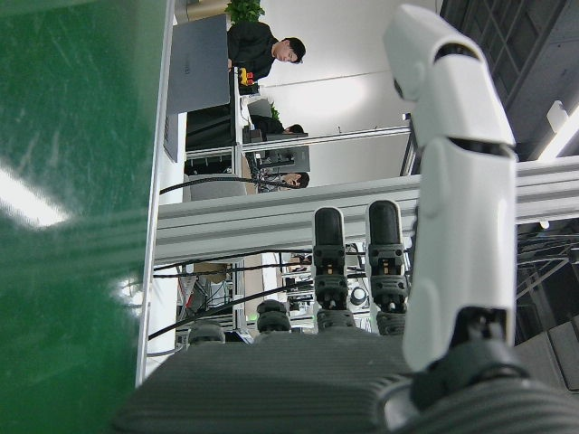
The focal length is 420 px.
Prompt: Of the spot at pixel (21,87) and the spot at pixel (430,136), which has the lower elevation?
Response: The spot at pixel (21,87) is lower.

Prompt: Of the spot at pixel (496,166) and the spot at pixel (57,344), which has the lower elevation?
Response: The spot at pixel (57,344) is lower.

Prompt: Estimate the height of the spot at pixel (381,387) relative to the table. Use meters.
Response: It's 0.115 meters up.

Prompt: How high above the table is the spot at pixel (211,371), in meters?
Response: Its height is 0.077 meters.

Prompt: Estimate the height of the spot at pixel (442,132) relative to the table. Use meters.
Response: Its height is 0.135 meters.

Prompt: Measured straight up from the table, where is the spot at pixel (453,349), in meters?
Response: It's 0.129 meters up.

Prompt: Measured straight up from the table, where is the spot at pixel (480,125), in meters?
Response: It's 0.143 meters up.

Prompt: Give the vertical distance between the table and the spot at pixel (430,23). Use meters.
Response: It's 0.141 meters up.

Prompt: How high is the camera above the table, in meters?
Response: It's 0.097 meters up.

